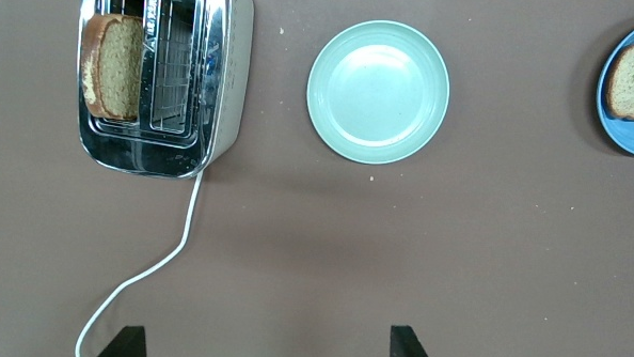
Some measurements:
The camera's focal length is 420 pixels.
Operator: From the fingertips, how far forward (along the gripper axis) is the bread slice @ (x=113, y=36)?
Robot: Approximately 25.2 centimetres.
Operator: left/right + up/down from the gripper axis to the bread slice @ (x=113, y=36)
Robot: Left: 16.8 centimetres and up: 17.8 centimetres.
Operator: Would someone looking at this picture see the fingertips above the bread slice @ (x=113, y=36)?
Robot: No.
